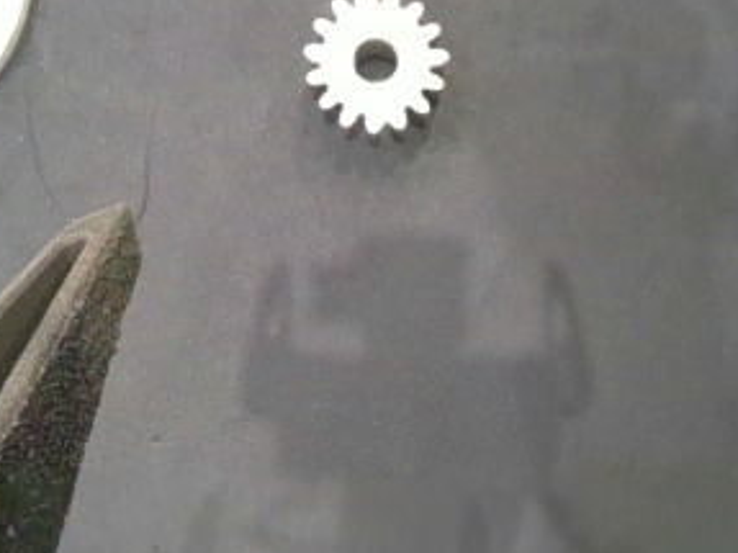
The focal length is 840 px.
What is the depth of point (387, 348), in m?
0.32
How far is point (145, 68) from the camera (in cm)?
31.9
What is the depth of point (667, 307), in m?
0.32
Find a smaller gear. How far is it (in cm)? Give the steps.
Location: (376, 57)
Edges: (342, 127), (402, 7)
Apparent span = √((402 - 342)² + (127 - 7)²) = 134 px
Real span ≈ 4.6 cm
Depth = focal length × real span / apparent span = 840 × 4.6 / 134 = 28.8 cm
